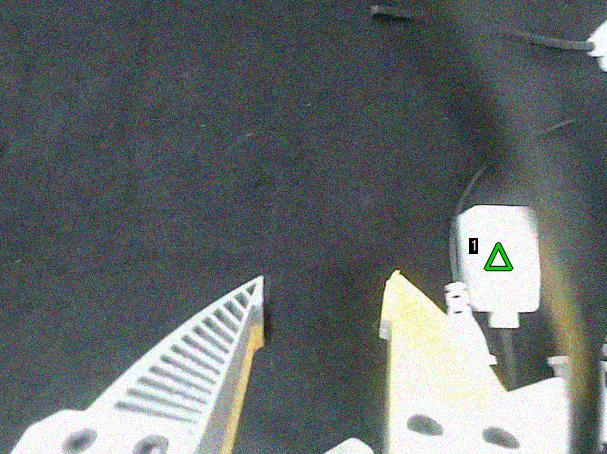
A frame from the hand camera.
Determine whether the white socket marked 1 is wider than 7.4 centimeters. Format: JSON {"estimate": false}
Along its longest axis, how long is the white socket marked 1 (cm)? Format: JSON {"estimate_cm": 5.6}
